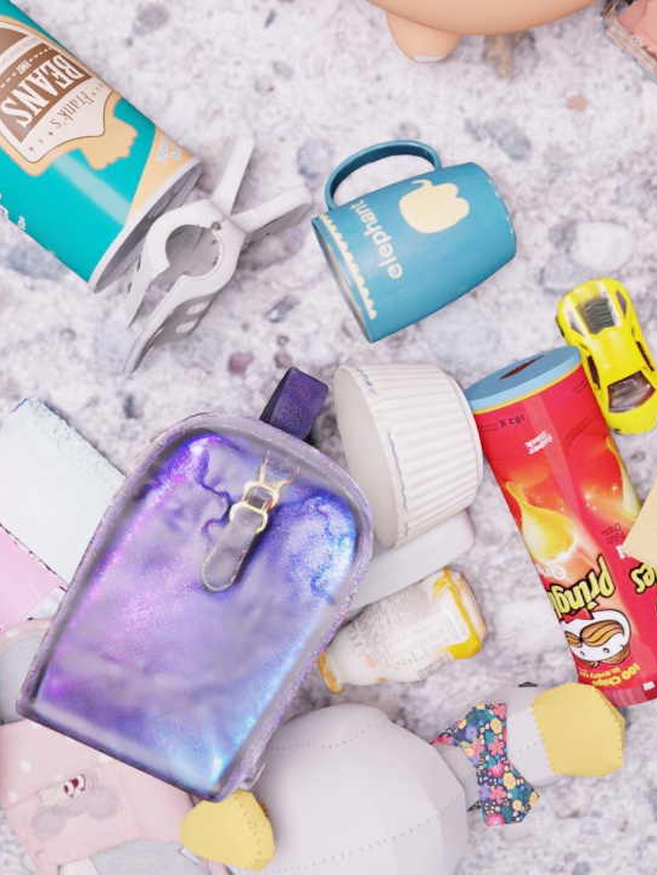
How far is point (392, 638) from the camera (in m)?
0.69
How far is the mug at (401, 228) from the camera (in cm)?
66.7
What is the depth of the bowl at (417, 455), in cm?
67.8
